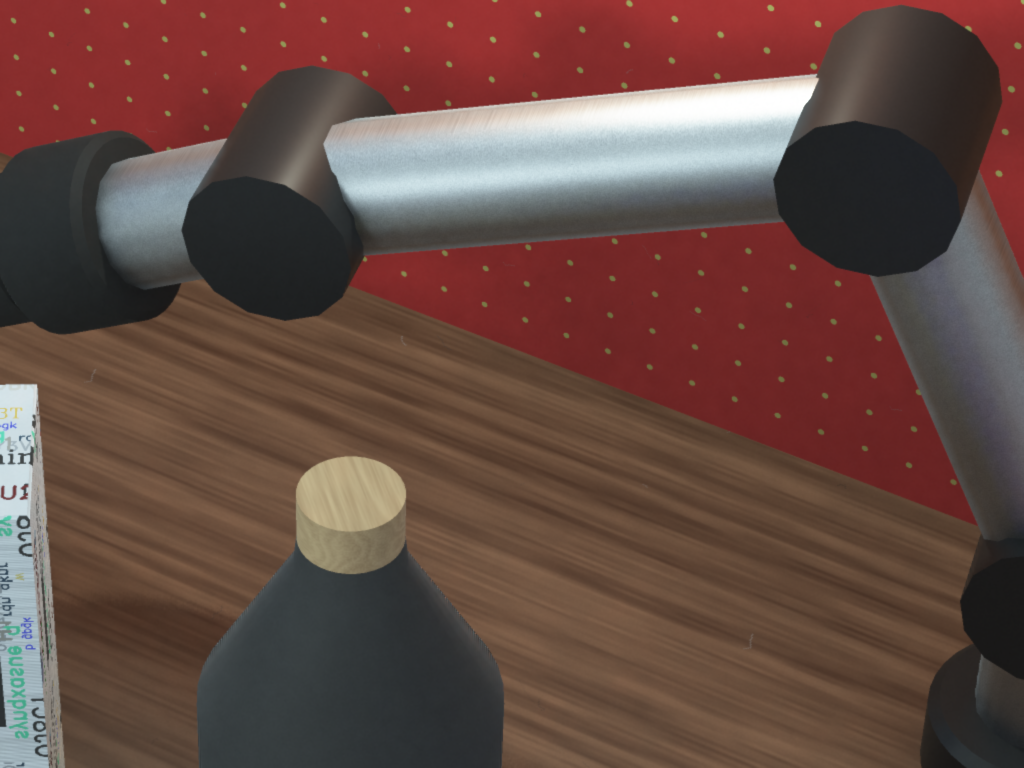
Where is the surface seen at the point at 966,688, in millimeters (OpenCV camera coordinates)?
(165, 110, 1345)

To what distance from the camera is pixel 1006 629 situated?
1.276 metres

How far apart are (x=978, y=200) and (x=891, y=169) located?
0.047 meters

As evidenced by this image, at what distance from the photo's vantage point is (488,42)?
1.440 m

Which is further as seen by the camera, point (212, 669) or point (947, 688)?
point (947, 688)

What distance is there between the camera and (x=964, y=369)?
122.1 centimetres

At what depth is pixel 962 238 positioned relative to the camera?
119.6 centimetres

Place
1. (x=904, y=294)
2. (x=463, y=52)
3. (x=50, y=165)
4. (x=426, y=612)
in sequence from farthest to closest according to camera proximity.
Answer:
(x=463, y=52), (x=50, y=165), (x=904, y=294), (x=426, y=612)

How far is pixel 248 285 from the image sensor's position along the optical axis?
50.00 inches

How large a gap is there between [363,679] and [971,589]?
0.319 meters

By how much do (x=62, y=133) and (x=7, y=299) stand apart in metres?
0.283

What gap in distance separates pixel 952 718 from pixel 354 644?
379mm

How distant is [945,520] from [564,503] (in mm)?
150

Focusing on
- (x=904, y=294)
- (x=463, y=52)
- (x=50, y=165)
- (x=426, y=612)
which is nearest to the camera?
(x=426, y=612)

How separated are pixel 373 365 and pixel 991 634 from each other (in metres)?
0.343

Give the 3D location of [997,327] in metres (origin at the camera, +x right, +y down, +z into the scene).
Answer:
(0.159, -0.019, 1.215)

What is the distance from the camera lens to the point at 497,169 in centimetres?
122.8

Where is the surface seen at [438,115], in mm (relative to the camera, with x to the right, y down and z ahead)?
(-25, -90, 1249)

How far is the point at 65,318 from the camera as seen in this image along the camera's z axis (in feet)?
4.309

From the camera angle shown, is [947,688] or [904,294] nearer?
[904,294]

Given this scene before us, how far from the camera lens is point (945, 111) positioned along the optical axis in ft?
3.845

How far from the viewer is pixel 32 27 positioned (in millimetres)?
1565

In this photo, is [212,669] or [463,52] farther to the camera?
[463,52]
